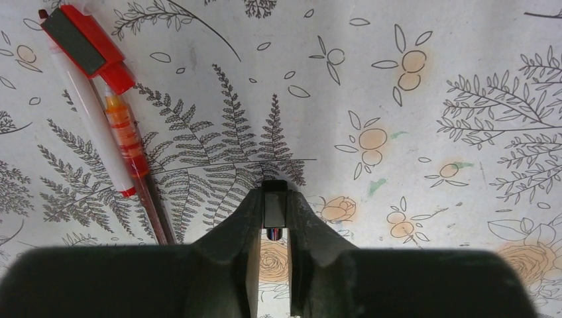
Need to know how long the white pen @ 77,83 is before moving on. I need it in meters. About 0.072 m
